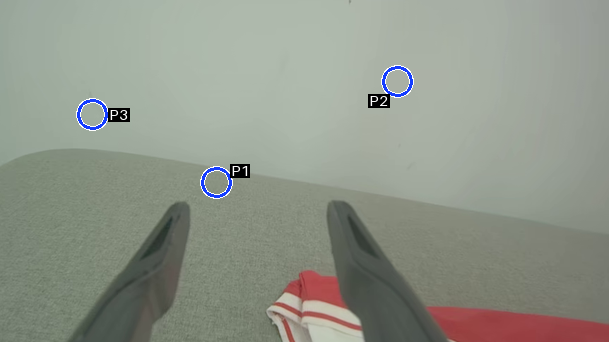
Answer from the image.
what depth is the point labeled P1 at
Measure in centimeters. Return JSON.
{"value_cm": 42}
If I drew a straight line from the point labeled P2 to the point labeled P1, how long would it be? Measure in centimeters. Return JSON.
{"value_cm": 37}
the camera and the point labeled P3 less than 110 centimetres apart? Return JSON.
{"value": true}
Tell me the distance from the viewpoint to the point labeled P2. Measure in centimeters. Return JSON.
{"value_cm": 62}
